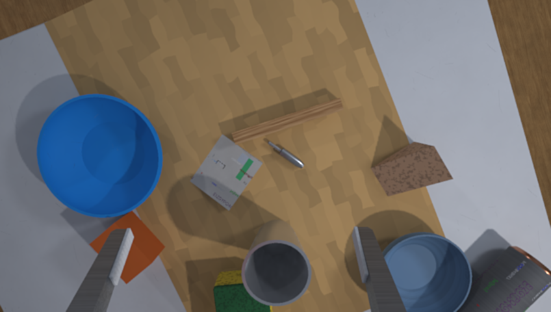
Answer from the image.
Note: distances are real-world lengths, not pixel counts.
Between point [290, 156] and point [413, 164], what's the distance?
5.3 inches
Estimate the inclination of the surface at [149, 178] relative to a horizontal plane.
45 degrees
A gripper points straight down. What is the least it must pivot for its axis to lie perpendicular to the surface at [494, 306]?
31 degrees
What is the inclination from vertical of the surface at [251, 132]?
90 degrees
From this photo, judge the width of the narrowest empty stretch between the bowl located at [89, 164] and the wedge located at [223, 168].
1.5 inches
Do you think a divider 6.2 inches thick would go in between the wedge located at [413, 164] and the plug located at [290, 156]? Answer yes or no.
no
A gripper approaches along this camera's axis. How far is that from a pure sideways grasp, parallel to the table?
83 degrees
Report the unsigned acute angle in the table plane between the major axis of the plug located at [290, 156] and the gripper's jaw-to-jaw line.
35 degrees
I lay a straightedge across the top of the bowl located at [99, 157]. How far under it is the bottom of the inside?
1.3 inches
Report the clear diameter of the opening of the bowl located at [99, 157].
5.0 inches
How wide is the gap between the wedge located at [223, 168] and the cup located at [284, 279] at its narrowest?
1.7 inches
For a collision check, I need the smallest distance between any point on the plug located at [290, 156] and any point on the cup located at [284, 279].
2.6 inches
